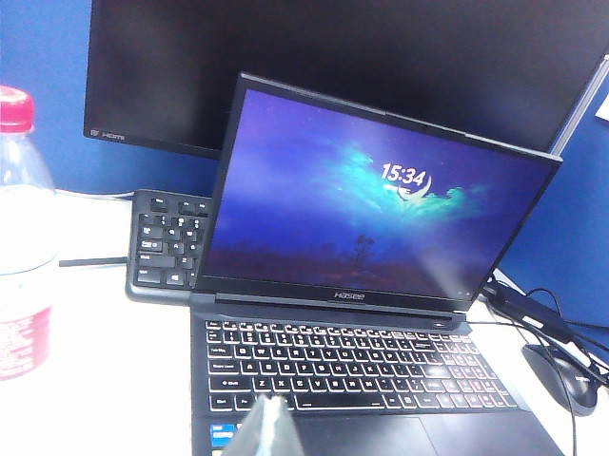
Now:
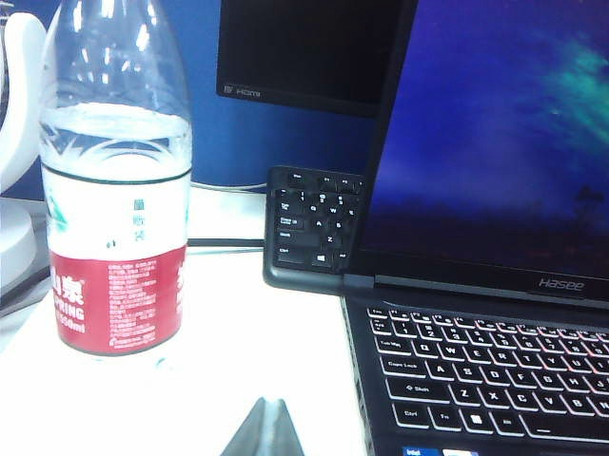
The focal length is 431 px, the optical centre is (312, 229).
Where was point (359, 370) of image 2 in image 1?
[192, 371]
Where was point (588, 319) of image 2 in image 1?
[365, 319]
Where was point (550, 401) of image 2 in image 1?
[318, 383]
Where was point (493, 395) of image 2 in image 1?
[281, 383]
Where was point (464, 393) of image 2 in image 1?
[262, 383]
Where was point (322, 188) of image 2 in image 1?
[181, 212]
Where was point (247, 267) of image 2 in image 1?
[111, 282]
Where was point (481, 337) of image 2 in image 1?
[285, 339]
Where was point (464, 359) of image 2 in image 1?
[269, 357]
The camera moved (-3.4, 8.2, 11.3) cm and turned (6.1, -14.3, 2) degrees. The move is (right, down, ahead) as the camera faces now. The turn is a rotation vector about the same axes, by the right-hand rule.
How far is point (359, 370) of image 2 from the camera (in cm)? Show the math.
In image 1: (192, 371)
Lens distortion: small
Corrected for the turn = (192, 371) rotated by (-6.1, 14.3, -2) degrees = (306, 420)
Disparity in x = 306 - 359 = -53 px
Pixels from centre = 306 - 312 = -6 px
Depth = (focal length * move right - pixels from centre * move ahead) / disparity = (431 * (-3.4) - (-6) * 11.3) / (-53) = (-1465.4 - (-67.8)) / (-53) = -1397.6 / (-53) = 26.4 cm
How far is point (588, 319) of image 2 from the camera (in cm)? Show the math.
In image 1: (365, 319)
Lens distortion: small
Corrected for the turn = (365, 319) rotated by (-6.1, 14.3, -2) degrees = (488, 372)
Disparity in x = 488 - 588 = -100 px
Pixels from centre = 488 - 312 = 176 px
Depth = (focal length * move right - pixels from centre * move ahead) / disparity = (431 * (-3.4) - 176 * 11.3) / (-100) = (-1465.4 - 1988.8) / (-100) = -3454.2 / (-100) = 34.5 cm
